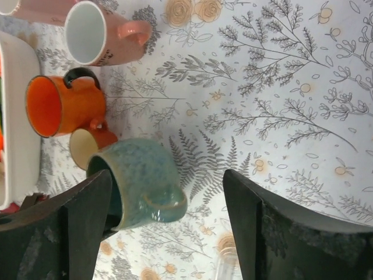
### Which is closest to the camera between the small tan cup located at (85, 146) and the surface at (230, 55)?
surface at (230, 55)

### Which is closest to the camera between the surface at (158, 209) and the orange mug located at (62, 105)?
surface at (158, 209)

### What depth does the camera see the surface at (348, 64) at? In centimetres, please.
24.4

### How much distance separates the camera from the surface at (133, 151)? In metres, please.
0.275

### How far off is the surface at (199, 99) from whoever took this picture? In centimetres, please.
32.1

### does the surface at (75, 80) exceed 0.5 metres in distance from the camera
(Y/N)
N

